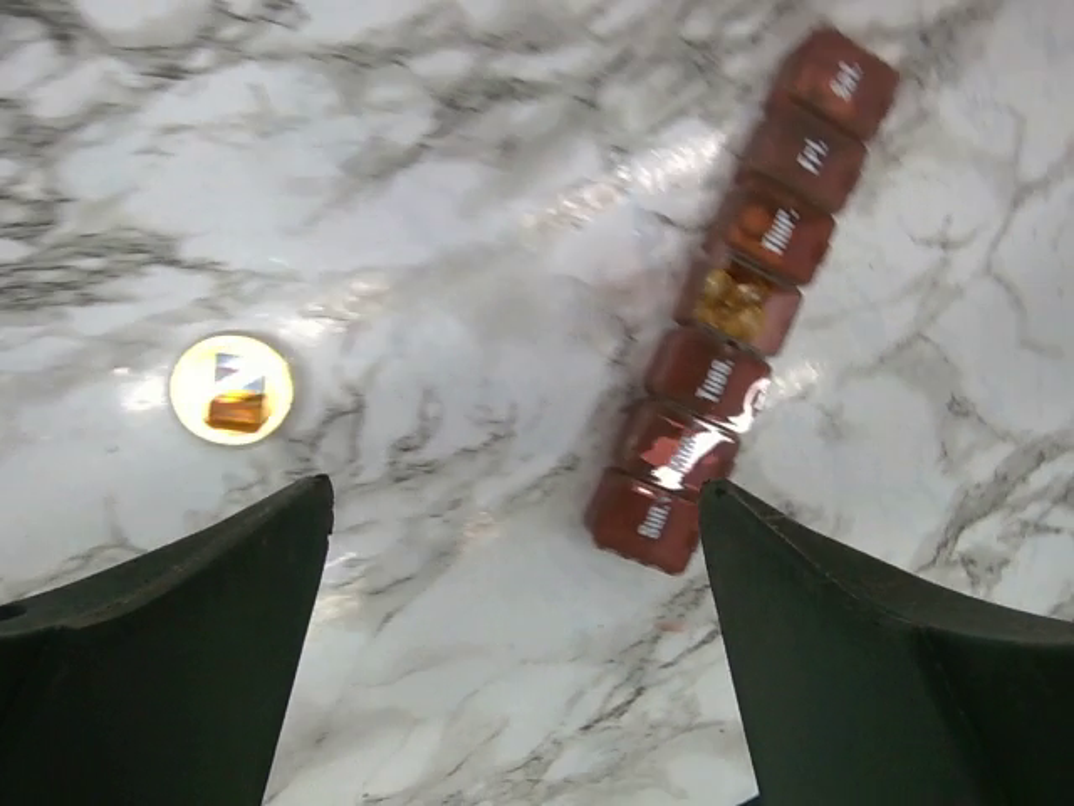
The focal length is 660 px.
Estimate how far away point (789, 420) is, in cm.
26.6
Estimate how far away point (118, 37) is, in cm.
21.0
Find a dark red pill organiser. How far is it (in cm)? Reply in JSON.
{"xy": [829, 101], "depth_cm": 23.0}
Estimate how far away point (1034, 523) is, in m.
0.293
